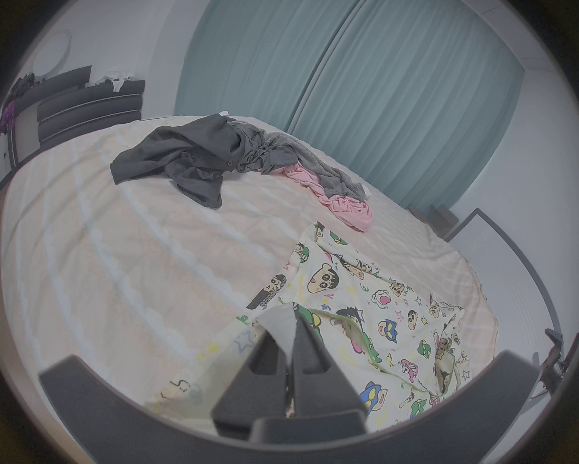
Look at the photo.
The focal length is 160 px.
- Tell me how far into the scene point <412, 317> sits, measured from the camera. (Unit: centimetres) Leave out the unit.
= 24.8
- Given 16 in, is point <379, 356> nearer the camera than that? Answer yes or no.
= yes
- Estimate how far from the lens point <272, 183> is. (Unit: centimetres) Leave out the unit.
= 39.3
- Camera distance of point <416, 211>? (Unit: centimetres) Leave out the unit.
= 125.9
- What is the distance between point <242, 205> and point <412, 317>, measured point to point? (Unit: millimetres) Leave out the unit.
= 417
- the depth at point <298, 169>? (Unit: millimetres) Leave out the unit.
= 452
